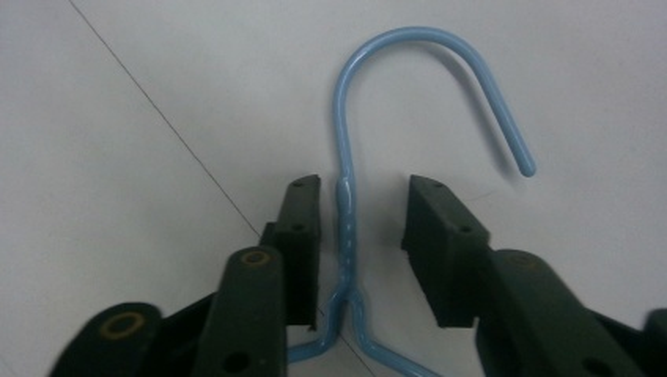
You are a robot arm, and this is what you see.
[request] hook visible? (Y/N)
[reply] Y
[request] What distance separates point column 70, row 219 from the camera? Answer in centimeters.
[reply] 11.2
